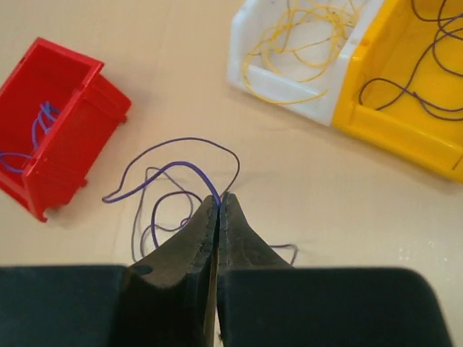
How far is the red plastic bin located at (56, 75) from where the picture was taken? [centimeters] 44.9
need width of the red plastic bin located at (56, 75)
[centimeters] 13.1
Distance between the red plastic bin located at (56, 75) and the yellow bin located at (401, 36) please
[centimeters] 40.5
